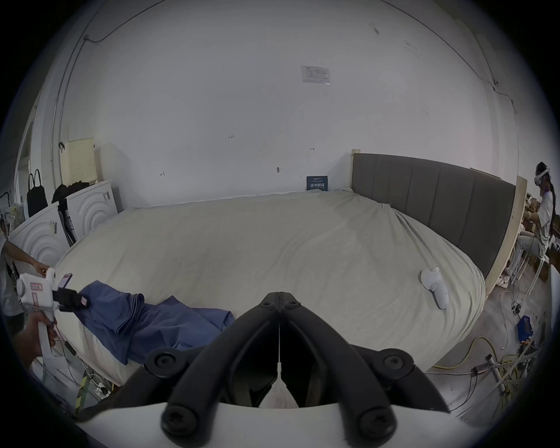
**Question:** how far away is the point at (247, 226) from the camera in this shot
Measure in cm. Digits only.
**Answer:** 69.3

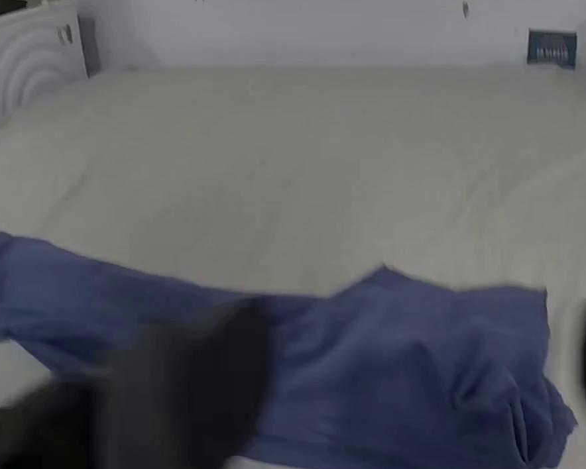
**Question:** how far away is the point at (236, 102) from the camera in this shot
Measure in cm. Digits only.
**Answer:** 85.1

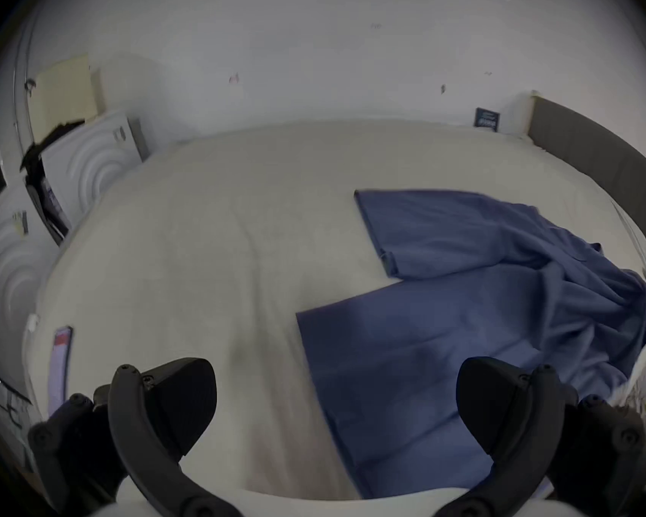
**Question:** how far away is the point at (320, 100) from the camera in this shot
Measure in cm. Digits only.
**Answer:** 80.9

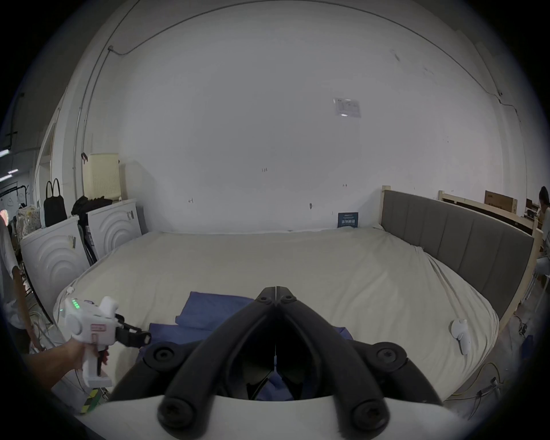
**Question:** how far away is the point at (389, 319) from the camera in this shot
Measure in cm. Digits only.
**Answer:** 35.2

